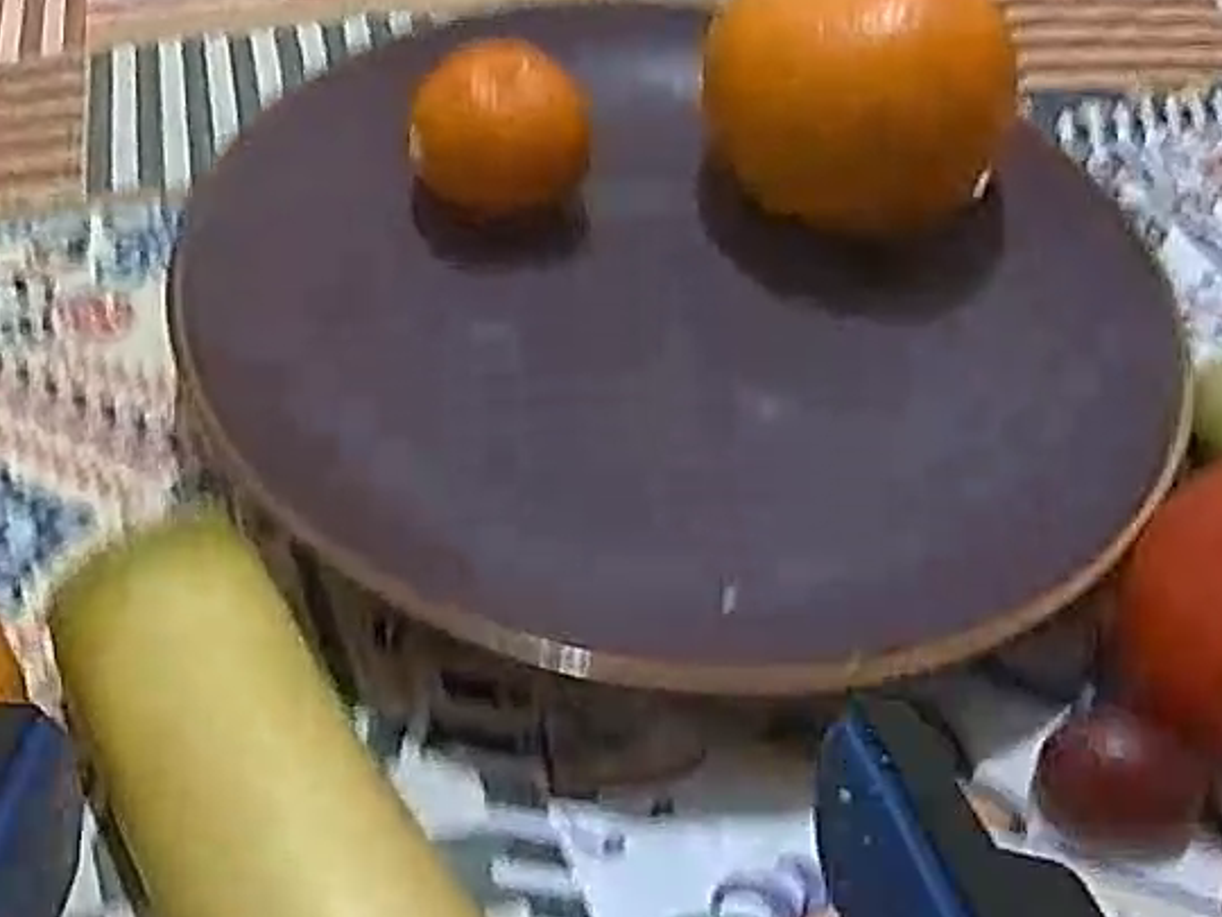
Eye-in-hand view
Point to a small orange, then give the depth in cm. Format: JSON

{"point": [501, 132], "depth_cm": 27.2}

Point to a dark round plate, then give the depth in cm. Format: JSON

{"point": [677, 386], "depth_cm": 25.8}

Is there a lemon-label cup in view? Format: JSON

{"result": false}

